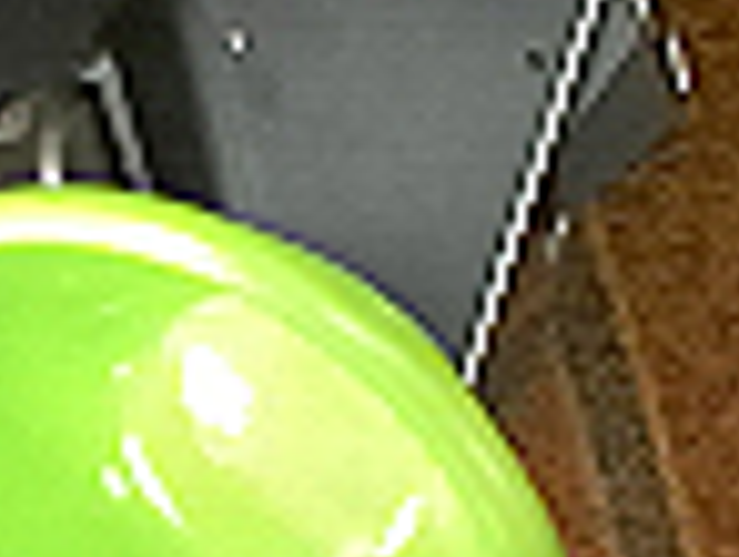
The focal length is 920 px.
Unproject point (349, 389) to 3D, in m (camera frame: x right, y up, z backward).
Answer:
(-0.003, -0.019, -0.159)

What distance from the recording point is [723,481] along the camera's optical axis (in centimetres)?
70.1

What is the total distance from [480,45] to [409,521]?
0.290 metres

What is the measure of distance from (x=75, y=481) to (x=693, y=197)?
1.946ft

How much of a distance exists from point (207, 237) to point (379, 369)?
1.11 inches

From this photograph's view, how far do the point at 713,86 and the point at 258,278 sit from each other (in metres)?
0.615

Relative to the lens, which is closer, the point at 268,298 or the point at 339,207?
the point at 268,298

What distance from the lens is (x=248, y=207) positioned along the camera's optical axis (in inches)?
17.36

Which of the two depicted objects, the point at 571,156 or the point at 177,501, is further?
the point at 571,156

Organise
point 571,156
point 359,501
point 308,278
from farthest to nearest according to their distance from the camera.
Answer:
point 571,156, point 359,501, point 308,278

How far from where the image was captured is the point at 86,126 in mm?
413

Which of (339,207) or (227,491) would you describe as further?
(339,207)

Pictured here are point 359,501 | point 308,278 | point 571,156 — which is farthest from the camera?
point 571,156

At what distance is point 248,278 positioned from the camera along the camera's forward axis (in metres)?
0.117

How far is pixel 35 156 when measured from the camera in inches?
15.95

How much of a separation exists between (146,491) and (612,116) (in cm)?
28.7

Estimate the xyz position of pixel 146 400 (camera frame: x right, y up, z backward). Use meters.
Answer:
(-0.039, -0.021, -0.161)

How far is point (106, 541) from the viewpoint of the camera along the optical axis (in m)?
0.162

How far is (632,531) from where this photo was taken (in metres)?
0.724

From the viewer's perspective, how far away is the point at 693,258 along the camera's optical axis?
2.224 ft

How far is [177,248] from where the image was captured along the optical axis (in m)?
0.118

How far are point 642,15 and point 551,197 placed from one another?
85 millimetres

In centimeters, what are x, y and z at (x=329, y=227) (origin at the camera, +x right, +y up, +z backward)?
(-1.9, 2.4, -43.2)
